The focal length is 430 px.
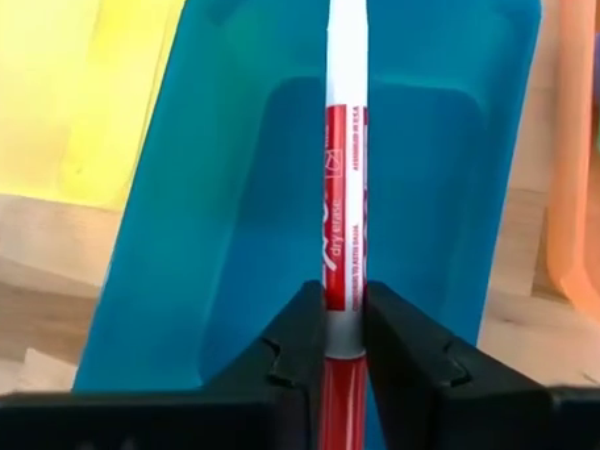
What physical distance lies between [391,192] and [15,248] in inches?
8.94

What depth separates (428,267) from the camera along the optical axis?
185 mm

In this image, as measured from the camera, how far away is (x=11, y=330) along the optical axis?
0.25 m

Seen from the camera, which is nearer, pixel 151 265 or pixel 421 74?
pixel 151 265

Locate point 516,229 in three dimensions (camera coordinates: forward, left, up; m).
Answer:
(0.176, -0.090, -0.002)

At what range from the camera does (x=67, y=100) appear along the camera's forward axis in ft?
0.83

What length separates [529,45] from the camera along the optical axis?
12.2 centimetres

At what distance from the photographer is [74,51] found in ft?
0.84

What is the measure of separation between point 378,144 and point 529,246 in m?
0.08

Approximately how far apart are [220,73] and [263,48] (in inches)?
1.03

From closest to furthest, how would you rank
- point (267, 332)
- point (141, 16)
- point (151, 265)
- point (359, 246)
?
1. point (267, 332)
2. point (359, 246)
3. point (151, 265)
4. point (141, 16)

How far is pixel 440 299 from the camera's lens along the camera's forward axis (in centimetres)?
18.2

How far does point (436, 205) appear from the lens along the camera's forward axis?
18.8 cm

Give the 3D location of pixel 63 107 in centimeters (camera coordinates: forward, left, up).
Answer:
(25.0, 13.9, 6.9)

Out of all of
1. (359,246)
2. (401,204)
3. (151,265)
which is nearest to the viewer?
(359,246)

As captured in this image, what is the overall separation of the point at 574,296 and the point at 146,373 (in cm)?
17.5

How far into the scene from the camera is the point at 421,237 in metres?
0.19

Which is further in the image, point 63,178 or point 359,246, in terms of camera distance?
point 63,178

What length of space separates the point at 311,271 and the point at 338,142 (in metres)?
0.11

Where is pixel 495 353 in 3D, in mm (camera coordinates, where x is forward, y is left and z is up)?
(172, -80, -52)

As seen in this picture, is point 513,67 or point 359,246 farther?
point 513,67

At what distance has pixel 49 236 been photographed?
253 mm

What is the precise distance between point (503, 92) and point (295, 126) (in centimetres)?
9.5
